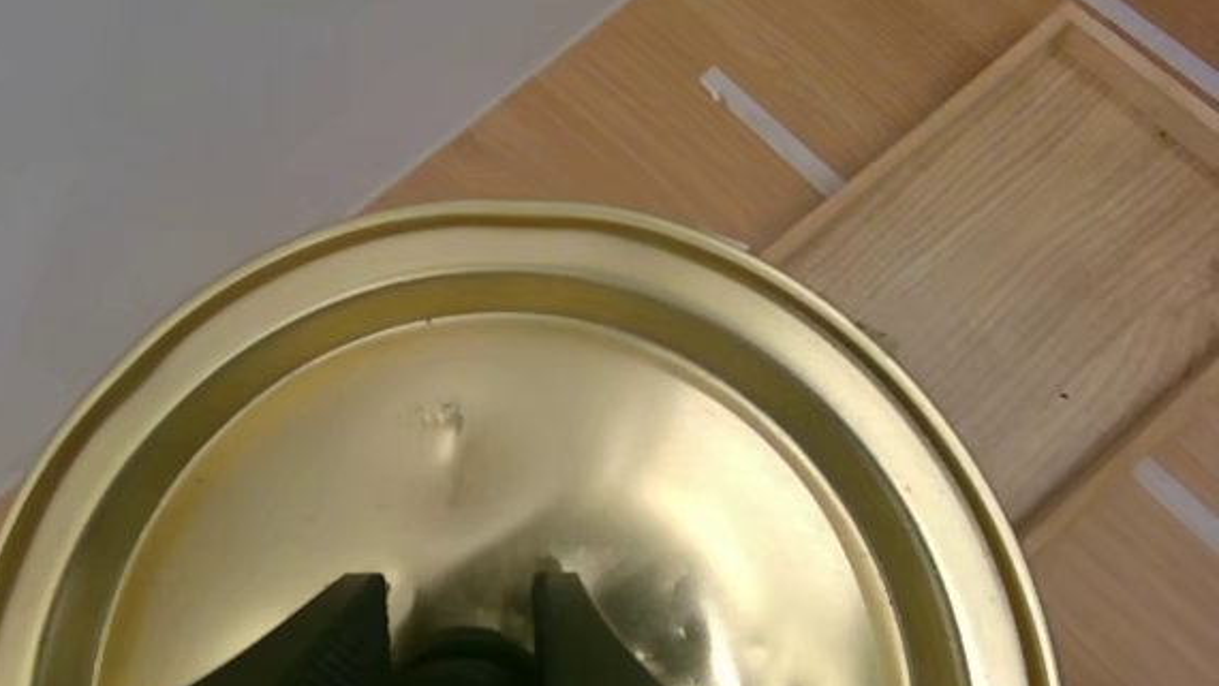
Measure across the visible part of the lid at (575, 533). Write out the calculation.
Actual size ~ 16.2 cm
Endpoints: (37, 468), (1032, 590)
Apparent size = sqrt((1032 - 37)**2 + (590 - 468)**2) = 1002 px
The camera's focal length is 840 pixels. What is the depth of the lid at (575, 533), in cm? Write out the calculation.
Depth = focal length * actual size / apparent size = 840 * 16.2 / 1002 = 13.6 cm
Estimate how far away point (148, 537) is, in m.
0.144
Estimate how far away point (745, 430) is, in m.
0.142
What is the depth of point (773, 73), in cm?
48.7
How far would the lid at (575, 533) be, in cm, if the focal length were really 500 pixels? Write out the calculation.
Depth = focal length * actual size / apparent size = 500 * 16.2 / 1002 = 8.1 cm
